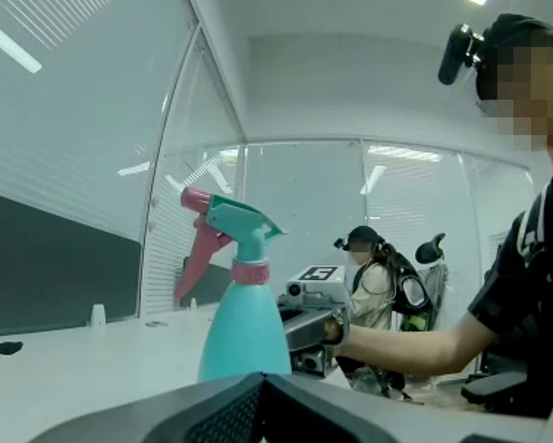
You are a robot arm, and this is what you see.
The surface at (185, 305) is at a depth of 937 millimeters.
Comparing how far the surface at (143, 167) and the bottle at (244, 317) are from the camera, the nearer is the bottle at (244, 317).
Between the surface at (143, 167) and the bottle at (244, 317), the distance is 805 millimeters.
In this photo, of the surface at (239, 285) and the surface at (323, 236), the one closer to the camera is the surface at (239, 285).
The actual distance between the surface at (448, 251) and the surface at (82, 329) is close to 2637 millimeters.
Looking through the camera, the surface at (448, 251) is about 1895 millimeters away.
The distance from the surface at (185, 305) to the surface at (323, 236) is 1361 millimeters.
As far as I can tell, the surface at (390, 112) is 2229 millimeters from the camera.
